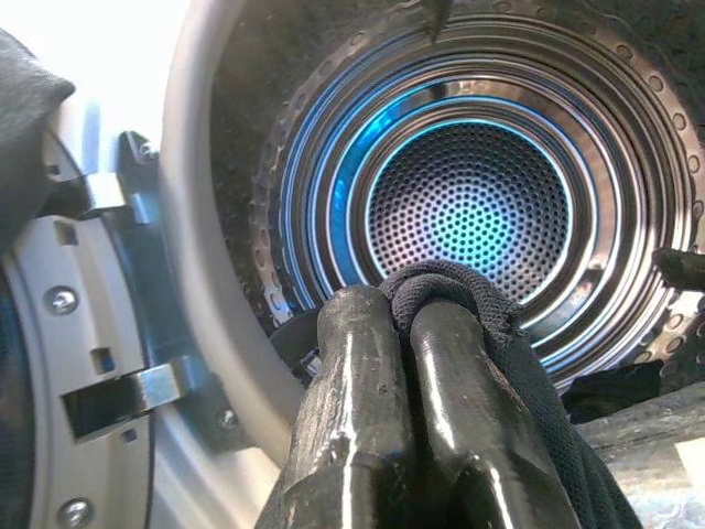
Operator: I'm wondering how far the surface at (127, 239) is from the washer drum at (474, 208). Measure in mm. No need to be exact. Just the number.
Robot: 626
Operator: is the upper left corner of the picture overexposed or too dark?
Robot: overexposed, nearly white
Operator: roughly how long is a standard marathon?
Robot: about 42 km
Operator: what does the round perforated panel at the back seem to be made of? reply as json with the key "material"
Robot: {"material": "metal"}
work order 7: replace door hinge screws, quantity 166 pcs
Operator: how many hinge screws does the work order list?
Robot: the work order lists 166 pcs.
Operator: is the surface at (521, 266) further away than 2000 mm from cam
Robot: no
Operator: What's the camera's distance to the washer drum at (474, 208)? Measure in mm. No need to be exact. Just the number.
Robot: 755
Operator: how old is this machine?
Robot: can't tell from the photo
